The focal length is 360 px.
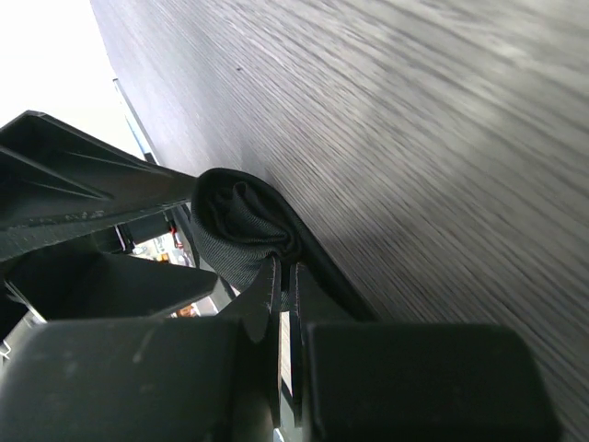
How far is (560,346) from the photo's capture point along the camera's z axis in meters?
0.062

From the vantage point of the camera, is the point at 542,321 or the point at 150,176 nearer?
the point at 542,321

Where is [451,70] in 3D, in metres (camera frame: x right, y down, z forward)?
(0.027, -0.026, 0.062)

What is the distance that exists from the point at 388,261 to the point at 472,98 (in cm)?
5.0

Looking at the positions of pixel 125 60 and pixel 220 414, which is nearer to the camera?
pixel 220 414

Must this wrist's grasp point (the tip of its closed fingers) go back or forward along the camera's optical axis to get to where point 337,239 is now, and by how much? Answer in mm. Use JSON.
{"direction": "back", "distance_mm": 28}

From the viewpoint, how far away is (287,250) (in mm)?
140

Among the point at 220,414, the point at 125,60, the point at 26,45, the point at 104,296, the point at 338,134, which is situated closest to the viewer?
the point at 220,414

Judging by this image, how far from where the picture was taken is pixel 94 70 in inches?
24.50

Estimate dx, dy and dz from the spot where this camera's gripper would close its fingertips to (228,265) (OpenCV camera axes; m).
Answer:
(-0.026, 0.001, 0.006)

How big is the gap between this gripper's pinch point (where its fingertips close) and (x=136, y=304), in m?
0.105

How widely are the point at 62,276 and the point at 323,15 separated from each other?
19.7cm

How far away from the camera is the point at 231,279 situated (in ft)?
0.527

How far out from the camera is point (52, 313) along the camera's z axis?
0.645 ft

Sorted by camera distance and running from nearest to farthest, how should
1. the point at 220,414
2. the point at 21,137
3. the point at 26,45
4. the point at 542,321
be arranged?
the point at 220,414
the point at 542,321
the point at 21,137
the point at 26,45

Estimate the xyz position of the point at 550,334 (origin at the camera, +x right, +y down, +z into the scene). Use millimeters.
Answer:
(45, 20, 63)

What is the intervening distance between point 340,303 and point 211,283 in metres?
0.107

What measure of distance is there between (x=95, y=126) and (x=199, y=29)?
0.643 metres

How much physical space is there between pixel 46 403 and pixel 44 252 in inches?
7.56

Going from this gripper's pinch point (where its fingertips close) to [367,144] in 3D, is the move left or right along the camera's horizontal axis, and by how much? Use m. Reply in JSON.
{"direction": "right", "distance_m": 0.020}

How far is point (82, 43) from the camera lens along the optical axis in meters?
0.585

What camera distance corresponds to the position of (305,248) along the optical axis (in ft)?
0.455

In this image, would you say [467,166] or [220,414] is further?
[467,166]

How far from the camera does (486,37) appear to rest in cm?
5.5

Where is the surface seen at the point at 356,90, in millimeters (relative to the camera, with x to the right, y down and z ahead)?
(14, -31, 85)

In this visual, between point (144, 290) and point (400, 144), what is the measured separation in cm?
17.9

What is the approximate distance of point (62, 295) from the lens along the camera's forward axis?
20.2 cm
